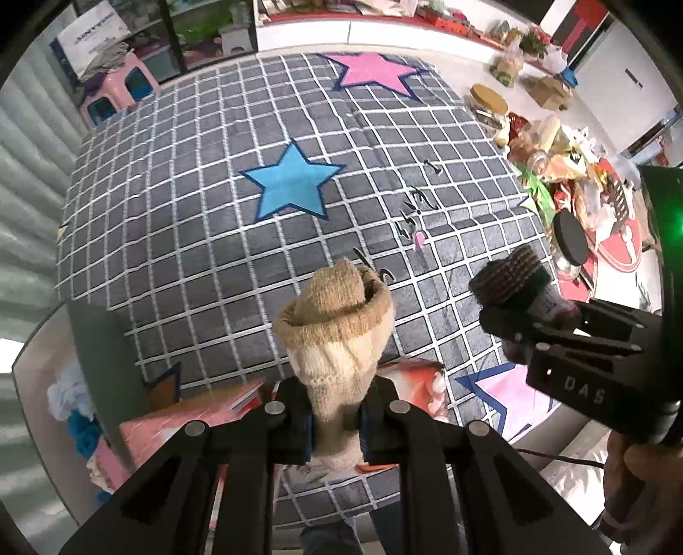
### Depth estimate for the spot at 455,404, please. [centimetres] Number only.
27

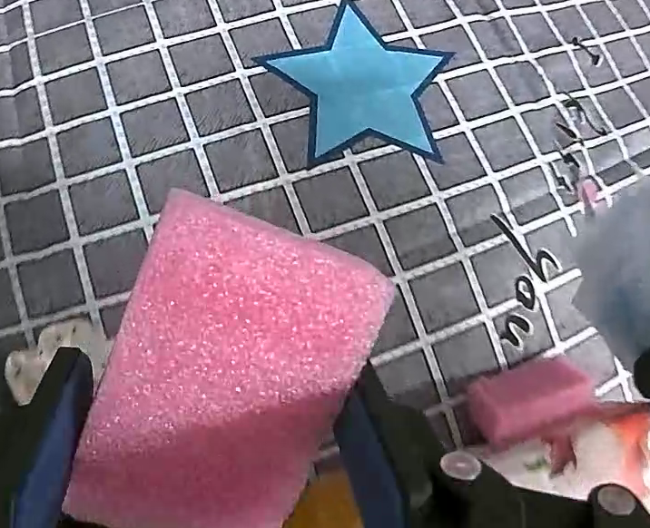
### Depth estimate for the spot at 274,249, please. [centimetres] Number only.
10

